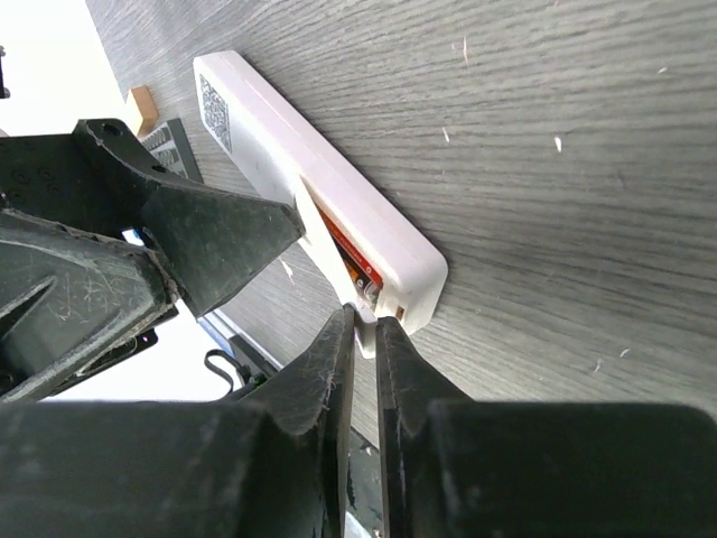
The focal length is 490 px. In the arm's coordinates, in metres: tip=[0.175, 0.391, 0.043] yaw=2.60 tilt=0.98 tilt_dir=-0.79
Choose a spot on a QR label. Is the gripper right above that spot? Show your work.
QR label: at (215, 105)
Spot straight below the gripper: (371, 322)
Offset right in the image ≈ -0.116 m
Offset up in the image ≈ 0.033 m
Image right, in the arm's axes = (cos(yaw), sin(yaw)) = (cos(2.60), sin(2.60)) = (-0.857, 0.516)
Image up, in the arm's axes = (-sin(yaw), cos(yaw)) = (-0.516, -0.857)
Move = offset right × image right + offset up × image up = -0.116 × (-0.857, 0.516) + 0.033 × (-0.516, -0.857) = (0.082, -0.088) m
New position = tip + move = (0.175, 0.391) + (0.082, -0.088) = (0.257, 0.303) m
Distance to move = √(0.082² + (-0.088)²) = 0.120 m
Lined up (within 0.02 m)? 0.120 ≥ 0.02, so no
